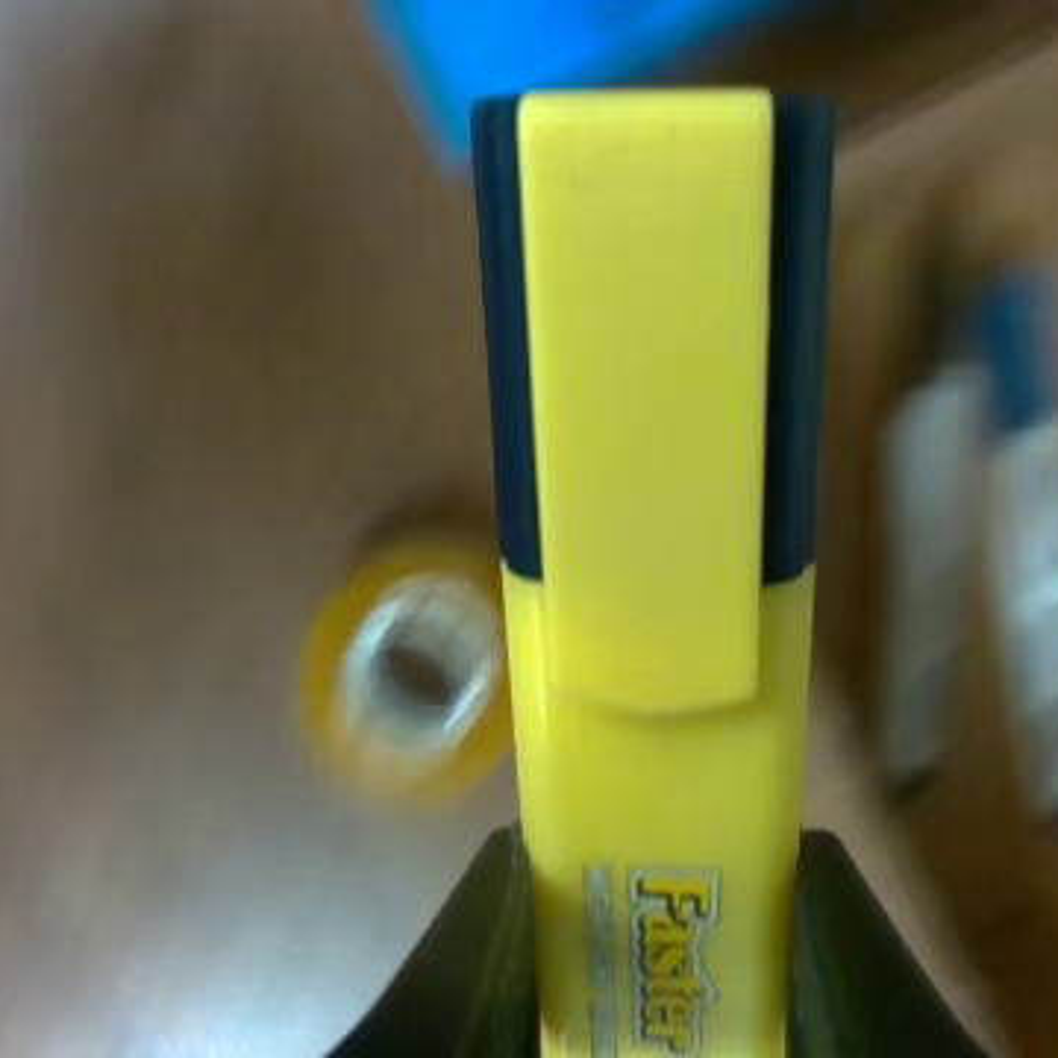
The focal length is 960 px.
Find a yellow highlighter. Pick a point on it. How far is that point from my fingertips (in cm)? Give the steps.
Where the fingertips would meet: at (665, 875), depth ~ 9.5 cm
Yellow highlighter: at (653, 189), depth ~ 6.3 cm
Ahead = object depth - fingertip depth = 6.3 - 9.5 = -3.2 cm
Right of the fingertips ~ -0.1 cm
Down from the fingertips ~ -5.7 cm
Distance = sqrt(ahead**2 + right**2 + down**2) = sqrt((-3.2)**2 + (-0.1)**2 + (-5.7)**2) = 6.5 cm
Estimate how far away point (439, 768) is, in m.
0.226
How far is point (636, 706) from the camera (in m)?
0.074
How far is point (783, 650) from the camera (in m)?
0.075
